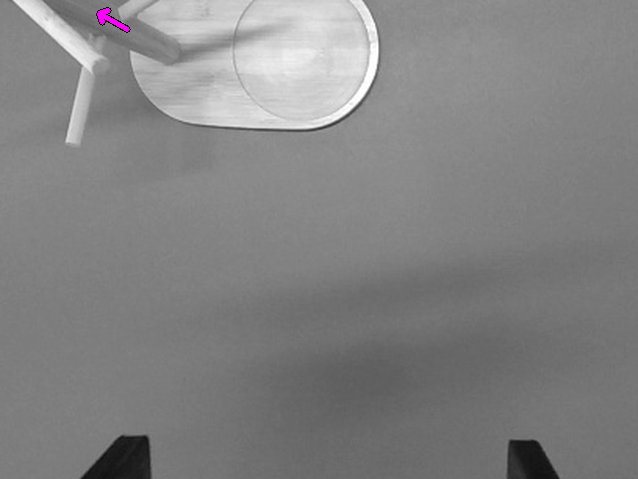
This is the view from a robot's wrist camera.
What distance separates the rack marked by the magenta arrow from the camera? approx. 0.383 meters
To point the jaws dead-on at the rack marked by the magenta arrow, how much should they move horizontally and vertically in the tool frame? 0.162 meters left and 0.174 meters up
